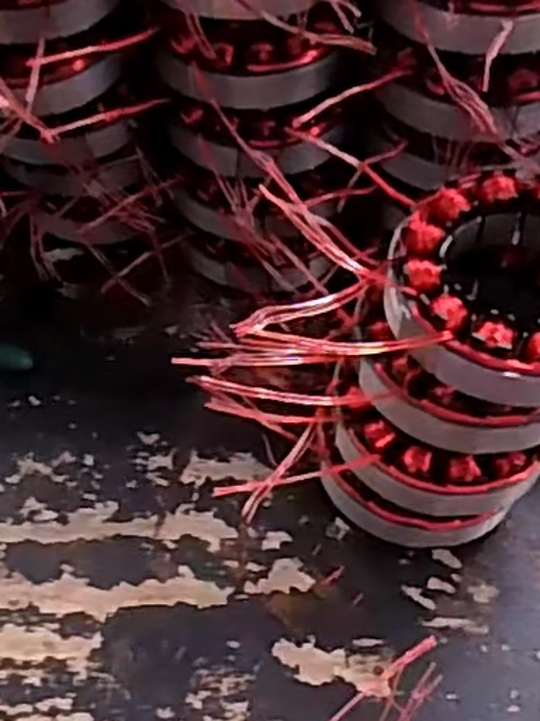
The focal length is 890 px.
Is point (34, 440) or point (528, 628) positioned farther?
point (34, 440)

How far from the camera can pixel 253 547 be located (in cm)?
36.9

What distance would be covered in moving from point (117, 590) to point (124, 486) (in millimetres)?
48

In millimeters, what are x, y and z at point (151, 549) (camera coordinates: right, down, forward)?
(-50, 80, 368)

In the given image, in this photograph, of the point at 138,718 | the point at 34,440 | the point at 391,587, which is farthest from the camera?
the point at 34,440

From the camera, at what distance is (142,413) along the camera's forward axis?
0.41 meters

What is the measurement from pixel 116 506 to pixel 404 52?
22.1cm

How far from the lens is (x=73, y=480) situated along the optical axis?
0.39 meters

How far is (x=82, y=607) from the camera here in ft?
1.16

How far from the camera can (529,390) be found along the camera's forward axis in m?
0.28

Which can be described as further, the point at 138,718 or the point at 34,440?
the point at 34,440

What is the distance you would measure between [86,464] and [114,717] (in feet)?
0.37

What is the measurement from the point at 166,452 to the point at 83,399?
0.05 meters

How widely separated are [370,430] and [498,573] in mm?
91

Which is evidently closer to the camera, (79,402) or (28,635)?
(28,635)

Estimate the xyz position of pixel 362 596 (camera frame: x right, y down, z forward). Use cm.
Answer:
(3.8, 9.6, 35.7)

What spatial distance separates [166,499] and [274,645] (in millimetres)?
79

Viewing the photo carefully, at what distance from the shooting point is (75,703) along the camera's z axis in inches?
13.02

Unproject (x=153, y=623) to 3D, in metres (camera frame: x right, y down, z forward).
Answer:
(-0.047, 0.105, 0.350)

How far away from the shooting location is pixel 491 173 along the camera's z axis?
32.0 centimetres

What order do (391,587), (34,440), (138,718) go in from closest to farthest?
(138,718), (391,587), (34,440)

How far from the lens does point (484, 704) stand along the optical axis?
331mm

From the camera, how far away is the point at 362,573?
36.4 centimetres
